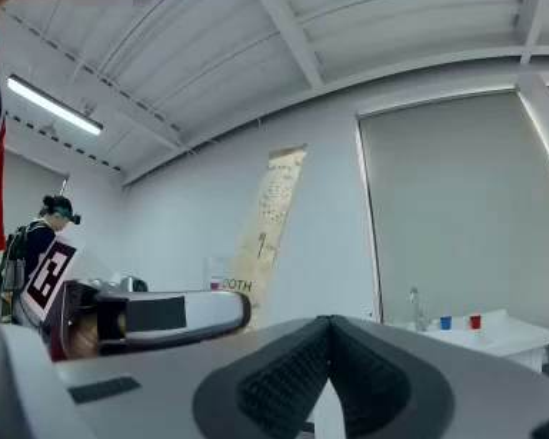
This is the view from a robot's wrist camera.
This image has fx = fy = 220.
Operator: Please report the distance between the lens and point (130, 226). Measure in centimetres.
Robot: I'd estimate 336.4 centimetres.
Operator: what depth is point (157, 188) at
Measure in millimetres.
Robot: Estimated at 3101 millimetres.
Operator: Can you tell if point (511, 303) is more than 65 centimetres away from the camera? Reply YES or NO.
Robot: YES.
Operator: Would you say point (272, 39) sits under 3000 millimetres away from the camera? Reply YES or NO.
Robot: YES.
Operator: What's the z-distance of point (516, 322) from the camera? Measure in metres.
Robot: 0.607 metres from the camera.
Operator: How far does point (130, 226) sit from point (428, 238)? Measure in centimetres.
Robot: 399.8 centimetres
